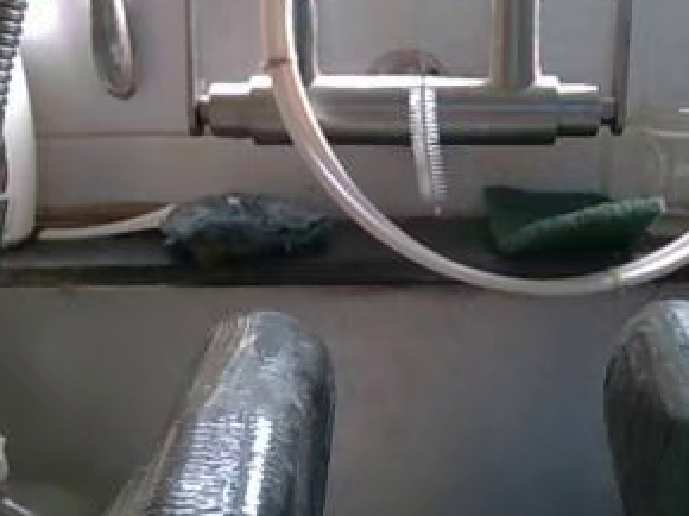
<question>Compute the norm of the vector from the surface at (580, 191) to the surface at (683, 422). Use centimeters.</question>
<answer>Just about 37.2 centimetres.</answer>
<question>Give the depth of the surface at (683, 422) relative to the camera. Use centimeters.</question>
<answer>Somewhere near 7.1 centimetres.</answer>
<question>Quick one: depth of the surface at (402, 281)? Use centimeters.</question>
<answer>Depth: 40.5 centimetres.</answer>
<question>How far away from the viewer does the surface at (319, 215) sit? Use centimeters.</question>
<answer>About 42.5 centimetres from the camera.</answer>
